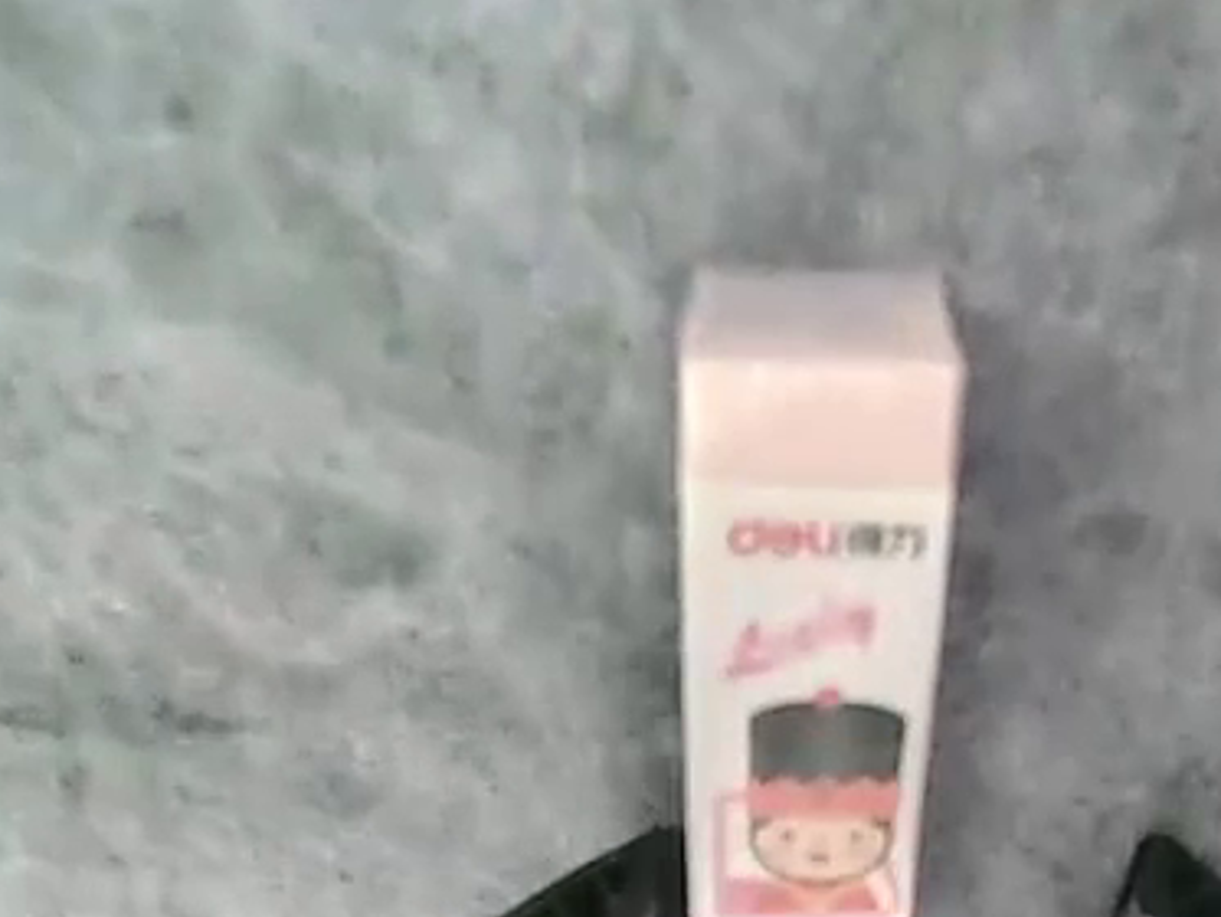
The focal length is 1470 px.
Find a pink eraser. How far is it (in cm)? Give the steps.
Location: (820, 656)
Endpoints: (681, 676), (933, 681)
Apparent size = sqrt((933 - 681)^2 + (681 - 676)^2) = 252 px
True size: about 1.5 cm
Distance from the camera = focal length * true size / apparent size = 1470 * 1.5 / 252 = 8.8 cm
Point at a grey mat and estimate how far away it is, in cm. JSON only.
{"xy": [132, 355], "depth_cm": 9.9}
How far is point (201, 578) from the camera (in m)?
0.108
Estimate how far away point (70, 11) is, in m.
0.087
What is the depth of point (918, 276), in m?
0.093
